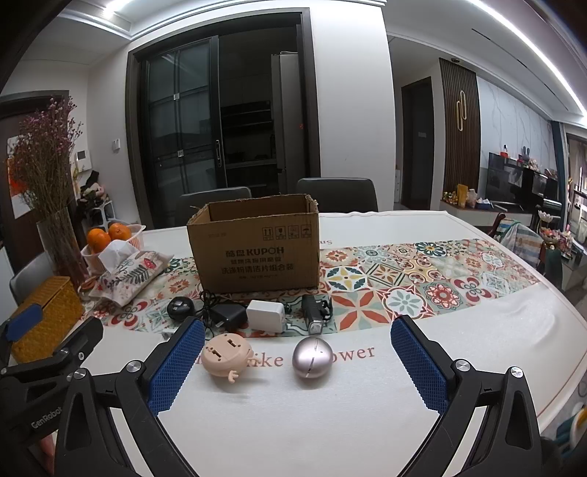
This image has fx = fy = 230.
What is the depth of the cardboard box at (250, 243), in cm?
40.6
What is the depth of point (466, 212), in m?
2.05
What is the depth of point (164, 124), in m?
1.40
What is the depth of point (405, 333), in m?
0.09
